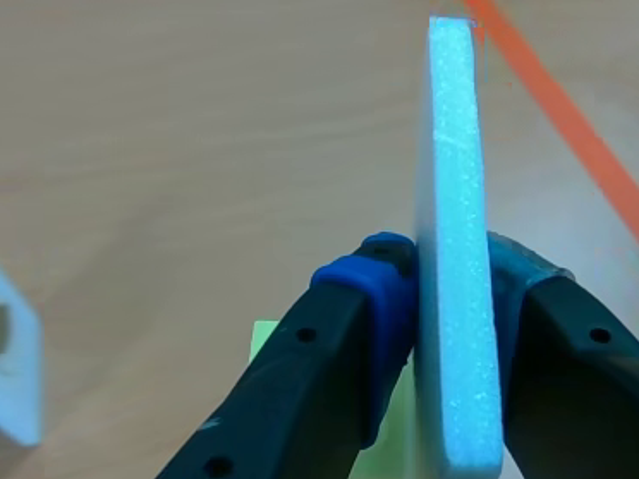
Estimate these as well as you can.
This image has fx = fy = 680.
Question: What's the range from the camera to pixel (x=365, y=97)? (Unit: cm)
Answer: Around 37.4 cm.

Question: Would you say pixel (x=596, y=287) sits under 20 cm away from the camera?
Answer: No

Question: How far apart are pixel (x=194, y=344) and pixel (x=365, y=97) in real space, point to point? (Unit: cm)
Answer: My estimate is 16.8 cm.

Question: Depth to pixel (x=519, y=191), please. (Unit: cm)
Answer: I'd estimate 32.7 cm.

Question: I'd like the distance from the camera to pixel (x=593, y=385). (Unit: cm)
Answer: 8.2 cm from the camera.

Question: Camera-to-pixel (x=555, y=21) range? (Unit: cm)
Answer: The camera is 40.4 cm from pixel (x=555, y=21).

